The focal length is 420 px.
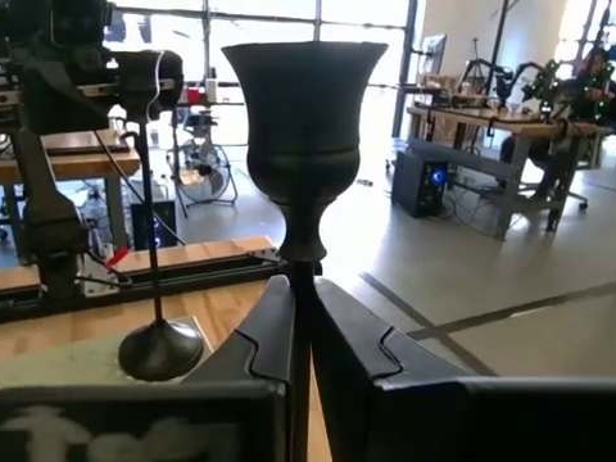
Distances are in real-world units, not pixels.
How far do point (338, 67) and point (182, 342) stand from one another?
0.946ft

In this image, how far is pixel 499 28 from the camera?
4534 millimetres

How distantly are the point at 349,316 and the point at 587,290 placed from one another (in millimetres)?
3159

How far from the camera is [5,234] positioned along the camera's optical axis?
2.584 metres

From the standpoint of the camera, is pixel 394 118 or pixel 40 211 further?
pixel 394 118

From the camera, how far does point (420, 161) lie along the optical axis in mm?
3626

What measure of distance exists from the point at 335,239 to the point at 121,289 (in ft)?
8.678

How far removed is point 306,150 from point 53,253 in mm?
609

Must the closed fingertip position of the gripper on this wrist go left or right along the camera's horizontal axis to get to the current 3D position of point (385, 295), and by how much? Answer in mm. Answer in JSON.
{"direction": "right", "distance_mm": 447}

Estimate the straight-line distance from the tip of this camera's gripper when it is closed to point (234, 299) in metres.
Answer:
0.596

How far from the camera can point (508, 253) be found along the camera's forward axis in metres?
3.176

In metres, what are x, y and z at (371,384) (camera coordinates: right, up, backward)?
(0.009, -0.023, -0.063)

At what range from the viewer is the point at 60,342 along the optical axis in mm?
546

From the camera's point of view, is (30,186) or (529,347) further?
(529,347)

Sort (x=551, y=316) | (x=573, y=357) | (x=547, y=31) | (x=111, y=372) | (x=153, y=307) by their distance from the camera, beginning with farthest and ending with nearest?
(x=547, y=31) → (x=551, y=316) → (x=573, y=357) → (x=153, y=307) → (x=111, y=372)

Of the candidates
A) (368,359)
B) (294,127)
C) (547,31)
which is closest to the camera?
(368,359)

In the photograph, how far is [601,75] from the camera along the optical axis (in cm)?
323.9

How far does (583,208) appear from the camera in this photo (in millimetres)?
4129

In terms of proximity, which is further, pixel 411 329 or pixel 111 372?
pixel 411 329

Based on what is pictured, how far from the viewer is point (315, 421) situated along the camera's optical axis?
46.4 cm

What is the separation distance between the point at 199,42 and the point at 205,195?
5.758 feet

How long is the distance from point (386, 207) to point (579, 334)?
6.719ft

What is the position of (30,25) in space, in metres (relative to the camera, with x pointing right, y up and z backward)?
(-0.260, 0.193, -0.364)

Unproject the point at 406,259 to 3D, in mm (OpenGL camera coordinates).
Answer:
(672, -200, -2984)

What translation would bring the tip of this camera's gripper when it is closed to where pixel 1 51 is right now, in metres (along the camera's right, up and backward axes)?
(-0.309, 0.199, -0.280)

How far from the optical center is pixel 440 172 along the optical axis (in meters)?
3.691

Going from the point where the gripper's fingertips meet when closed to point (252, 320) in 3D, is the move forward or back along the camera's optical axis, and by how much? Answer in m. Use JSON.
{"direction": "back", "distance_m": 0.031}
